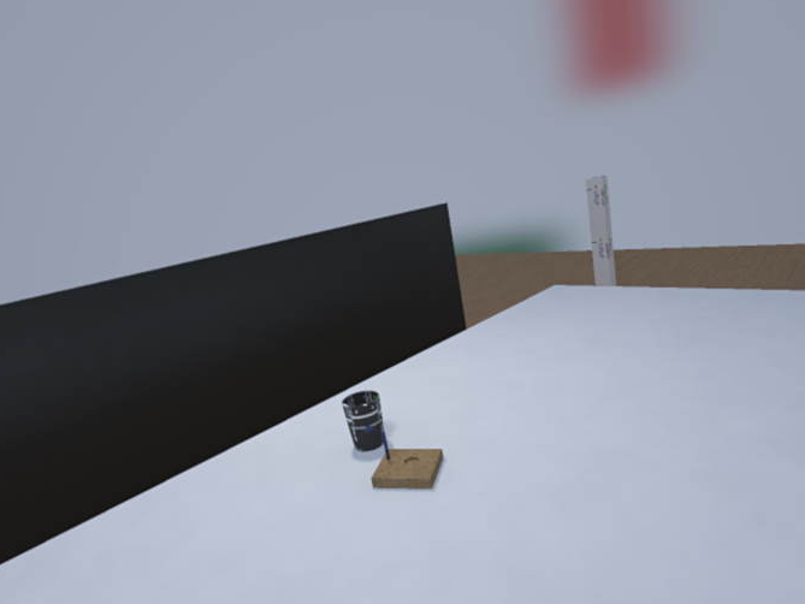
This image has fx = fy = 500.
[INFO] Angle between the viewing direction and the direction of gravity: 77°
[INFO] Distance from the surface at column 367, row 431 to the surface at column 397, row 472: 8.7 centimetres
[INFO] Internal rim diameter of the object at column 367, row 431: 4.4 centimetres
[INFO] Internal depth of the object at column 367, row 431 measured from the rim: 5.6 centimetres
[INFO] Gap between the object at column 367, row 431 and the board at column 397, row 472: 3.0 centimetres
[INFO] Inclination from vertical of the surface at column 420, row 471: 89°
